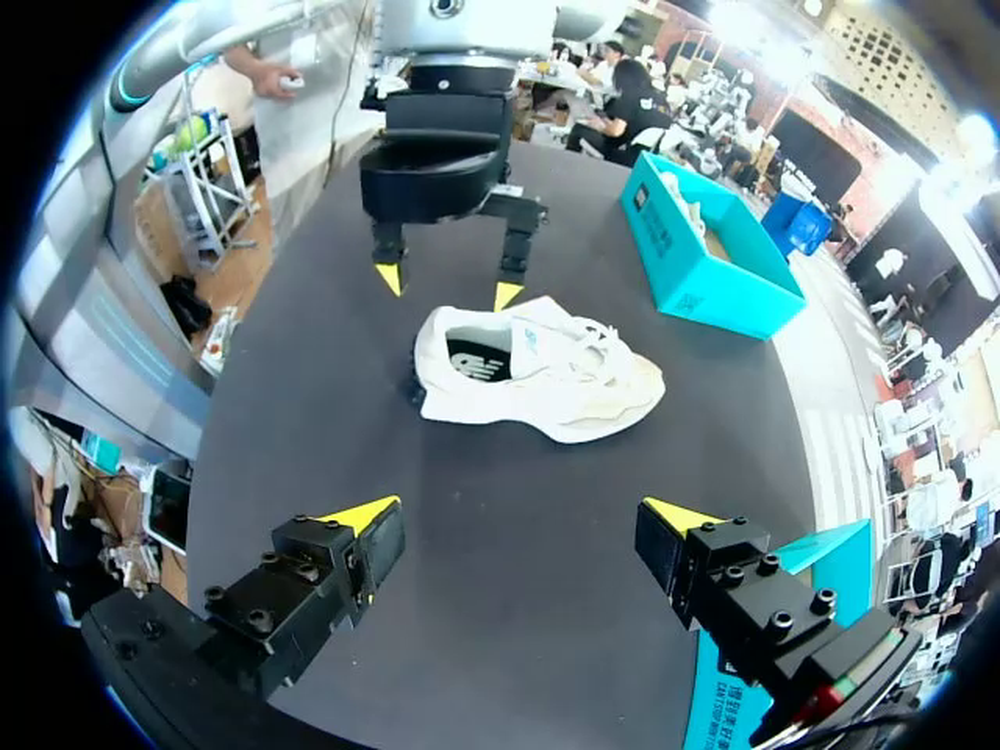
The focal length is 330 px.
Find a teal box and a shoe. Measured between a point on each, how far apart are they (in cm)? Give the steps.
Teal box: at (702, 258), depth ≈ 39.3 cm
Shoe: at (541, 366), depth ≈ 29.9 cm
Gap in the image plane ≈ 28.8 cm
Depth gap = 39.3 - 29.9 = 9.4 cm
Total distance = √(gap in the image plane² + depth gap²) = √(28.8² + 9.4²) = 30.3 cm
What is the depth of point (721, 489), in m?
0.38
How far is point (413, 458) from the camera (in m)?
0.33
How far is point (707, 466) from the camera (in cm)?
39.5
